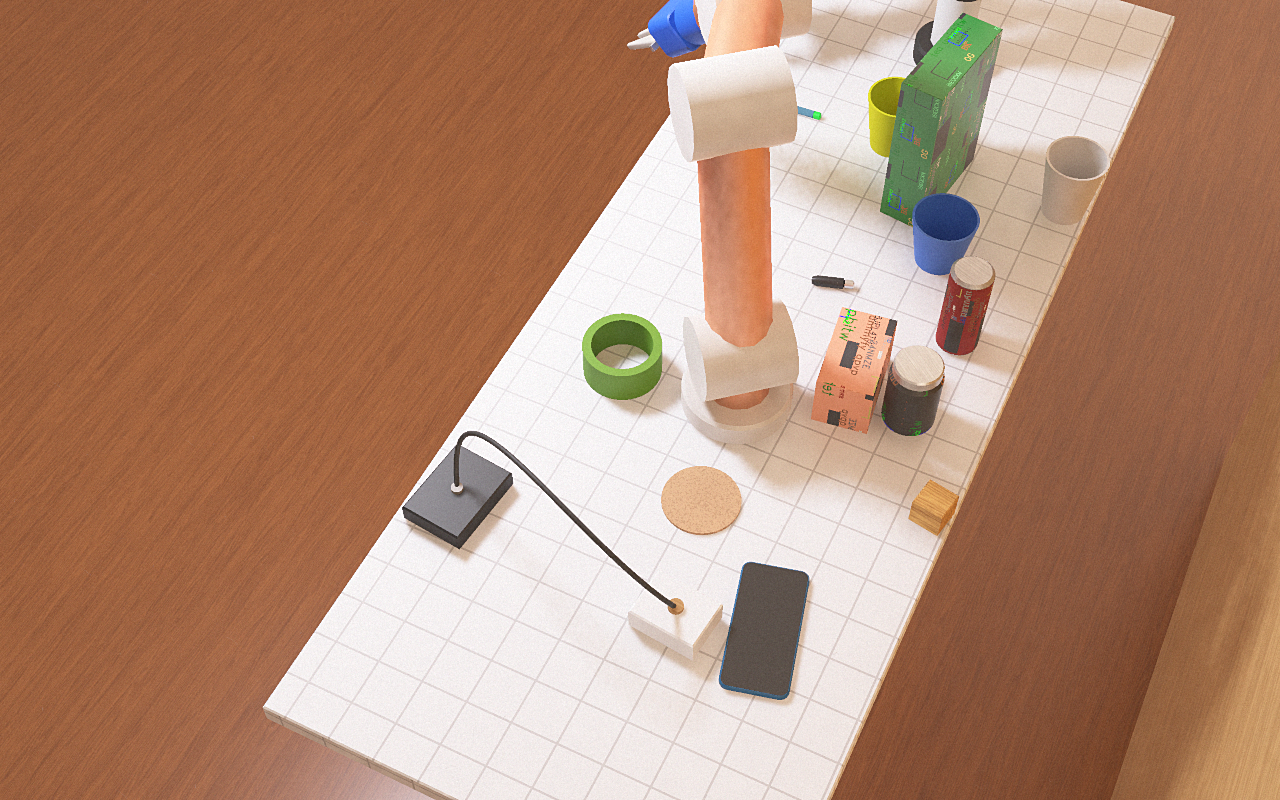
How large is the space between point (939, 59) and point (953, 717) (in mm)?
1230

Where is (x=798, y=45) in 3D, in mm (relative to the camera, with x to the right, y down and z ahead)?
(231, -517, 2357)

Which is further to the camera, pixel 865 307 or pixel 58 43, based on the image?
pixel 58 43

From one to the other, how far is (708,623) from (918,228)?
606 mm

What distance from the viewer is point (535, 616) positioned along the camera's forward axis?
1796 millimetres

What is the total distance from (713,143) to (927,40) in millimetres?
779

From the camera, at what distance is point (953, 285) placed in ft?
6.309

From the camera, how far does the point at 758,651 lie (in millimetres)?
1760

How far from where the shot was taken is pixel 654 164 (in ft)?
7.262

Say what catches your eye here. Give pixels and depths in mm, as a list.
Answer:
- jar (913, 390): 1867 mm
- cup (1072, 178): 2063 mm

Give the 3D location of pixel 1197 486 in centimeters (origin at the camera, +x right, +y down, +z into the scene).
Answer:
(104.4, 16.2, 302.8)

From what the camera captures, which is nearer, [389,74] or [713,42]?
[713,42]

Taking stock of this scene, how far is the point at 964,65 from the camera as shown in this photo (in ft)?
6.537

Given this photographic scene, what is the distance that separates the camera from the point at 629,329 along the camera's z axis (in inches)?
78.76

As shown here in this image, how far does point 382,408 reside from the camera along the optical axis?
3.141 m

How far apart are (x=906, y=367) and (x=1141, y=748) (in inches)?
37.77

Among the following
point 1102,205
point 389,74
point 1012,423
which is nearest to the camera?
point 1012,423

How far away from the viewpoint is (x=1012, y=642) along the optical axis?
111.59 inches
